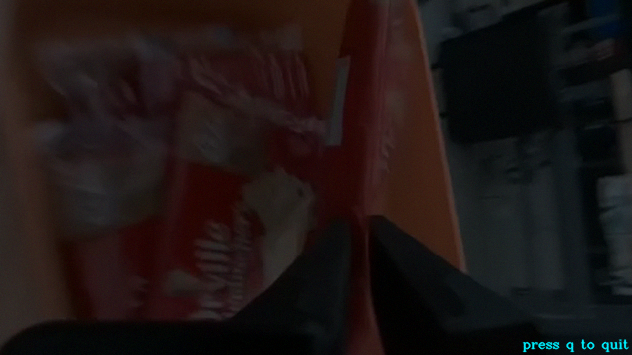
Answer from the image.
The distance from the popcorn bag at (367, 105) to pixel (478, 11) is 2.87 m.
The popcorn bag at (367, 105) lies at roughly 0.11 m from the camera.
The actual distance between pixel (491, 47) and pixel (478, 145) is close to 0.73 m.
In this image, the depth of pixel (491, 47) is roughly 2.07 m.
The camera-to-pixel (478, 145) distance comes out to 2.62 m.
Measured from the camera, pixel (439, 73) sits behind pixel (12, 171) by 2.04 m.
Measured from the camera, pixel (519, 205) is 2.74 m away.
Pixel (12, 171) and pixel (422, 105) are 0.20 m apart.
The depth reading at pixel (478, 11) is 2.58 m.
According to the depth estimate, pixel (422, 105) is 0.23 m from the camera.
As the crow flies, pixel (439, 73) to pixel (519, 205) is 1.13 m.
